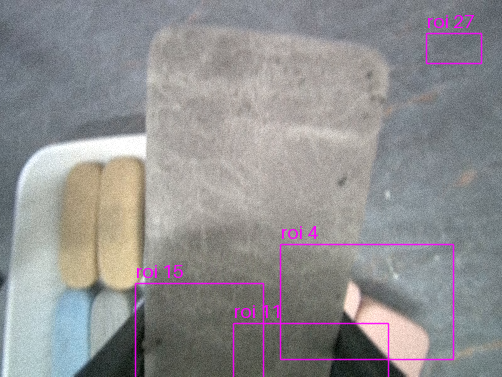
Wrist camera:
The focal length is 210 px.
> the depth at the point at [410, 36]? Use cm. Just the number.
28.8
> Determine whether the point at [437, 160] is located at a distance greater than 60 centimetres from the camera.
no
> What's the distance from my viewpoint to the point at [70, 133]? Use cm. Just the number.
33.4
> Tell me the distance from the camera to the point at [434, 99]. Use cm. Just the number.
27.7
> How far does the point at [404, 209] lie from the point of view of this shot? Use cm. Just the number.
26.7
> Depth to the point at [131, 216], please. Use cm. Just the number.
26.5
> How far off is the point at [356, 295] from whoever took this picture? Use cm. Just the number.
23.8
